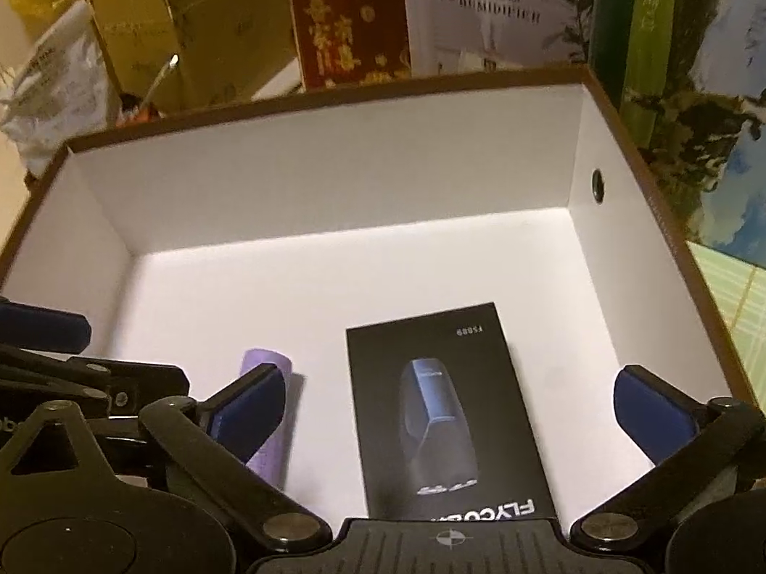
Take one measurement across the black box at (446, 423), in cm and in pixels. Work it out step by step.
Real span ≈ 7.7 cm
Edges: (359, 439), (525, 409)
Apparent span = √((525 − 359)² + (439 − 409)²) = 169 px
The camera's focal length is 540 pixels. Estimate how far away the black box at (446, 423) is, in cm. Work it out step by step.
Depth = focal length × real span / apparent span = 540 × 7.7 / 169 = 24.6 cm
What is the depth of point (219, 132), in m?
0.30
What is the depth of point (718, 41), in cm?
25.2
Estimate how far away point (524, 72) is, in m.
0.30
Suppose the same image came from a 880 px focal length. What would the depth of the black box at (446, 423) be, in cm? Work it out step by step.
Depth = focal length × real span / apparent span = 880 × 7.7 / 169 = 40.1 cm
